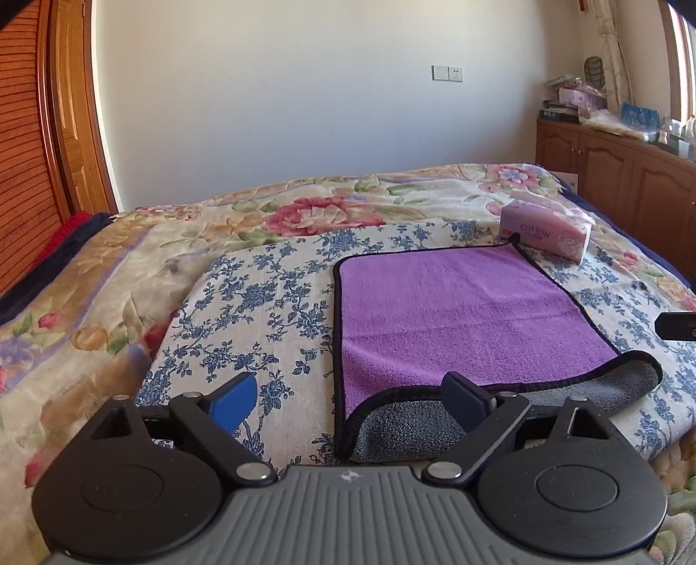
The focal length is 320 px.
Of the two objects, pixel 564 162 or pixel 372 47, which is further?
pixel 564 162

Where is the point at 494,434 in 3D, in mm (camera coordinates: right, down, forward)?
(37, 34, 72)

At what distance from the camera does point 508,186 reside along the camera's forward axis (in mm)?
838

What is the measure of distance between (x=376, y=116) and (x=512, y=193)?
4.164 feet

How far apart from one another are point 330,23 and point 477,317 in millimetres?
1636

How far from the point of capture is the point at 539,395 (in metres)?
0.217

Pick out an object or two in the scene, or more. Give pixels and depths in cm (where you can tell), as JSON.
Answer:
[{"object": "purple towel", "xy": [457, 313], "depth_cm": 33.2}, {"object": "wooden cabinet", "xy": [627, 170]}, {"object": "flowered blanket", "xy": [305, 204], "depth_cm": 77.5}, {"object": "pink tissue box", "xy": [548, 235], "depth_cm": 43.8}, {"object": "grey underside", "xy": [409, 420], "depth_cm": 19.3}, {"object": "wooden door", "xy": [74, 109]}]

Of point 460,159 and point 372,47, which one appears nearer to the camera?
point 372,47

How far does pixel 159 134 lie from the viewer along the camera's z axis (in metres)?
1.350

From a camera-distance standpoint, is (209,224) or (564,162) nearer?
(209,224)

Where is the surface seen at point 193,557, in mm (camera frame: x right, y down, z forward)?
(-24, 40, 34)

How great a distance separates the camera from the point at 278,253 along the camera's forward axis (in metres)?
0.517

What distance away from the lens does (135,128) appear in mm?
1295

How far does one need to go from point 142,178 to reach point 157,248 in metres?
1.292

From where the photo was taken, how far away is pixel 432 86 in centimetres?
138.0

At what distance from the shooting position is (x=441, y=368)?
0.267m

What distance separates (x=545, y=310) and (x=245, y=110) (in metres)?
1.617

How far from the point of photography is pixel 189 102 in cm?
129.0
